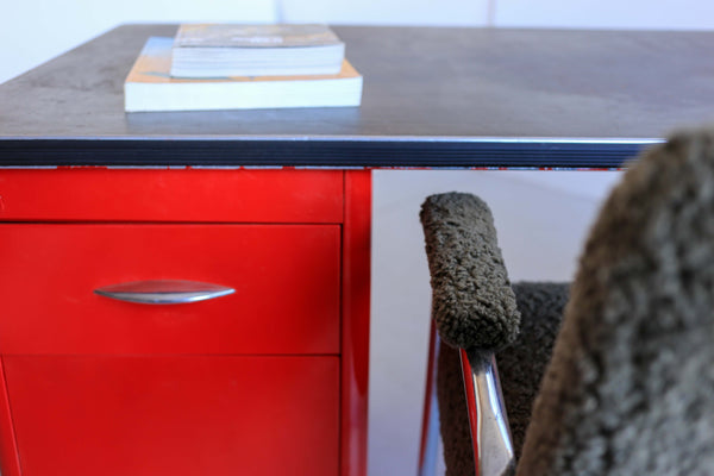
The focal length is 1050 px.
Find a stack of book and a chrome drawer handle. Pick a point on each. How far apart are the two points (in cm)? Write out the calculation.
Stack of book: at (243, 69), depth ≈ 115.2 cm
Chrome drawer handle: at (163, 292), depth ≈ 114.6 cm
Gap across the image ≈ 25.9 cm
Depth gap = 115.2 - 114.6 = 0.6 cm
Distance = √(gap across the image² + depth gap²) = √(25.9² + 0.6²) = 25.9 cm
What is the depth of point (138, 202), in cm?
111.2
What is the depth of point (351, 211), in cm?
111.9
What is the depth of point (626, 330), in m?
0.653
